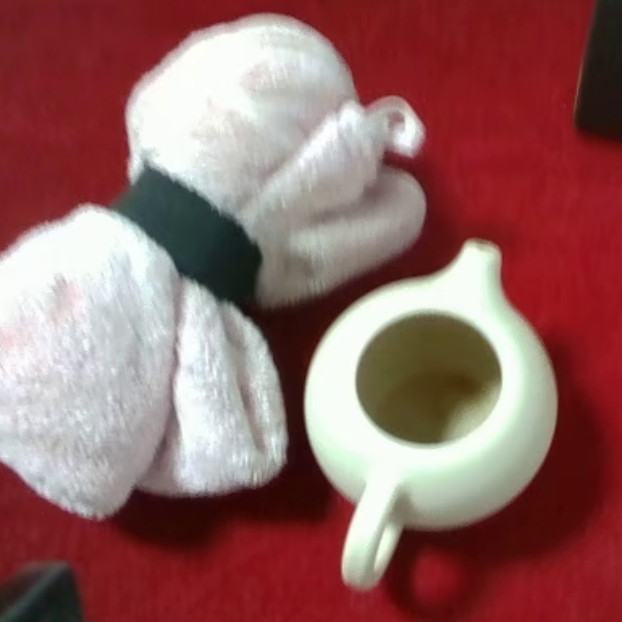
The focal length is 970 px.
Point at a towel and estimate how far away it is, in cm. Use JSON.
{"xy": [99, 361], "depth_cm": 30.8}
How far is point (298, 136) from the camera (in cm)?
33.5
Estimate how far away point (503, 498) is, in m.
0.318
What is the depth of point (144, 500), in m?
0.363
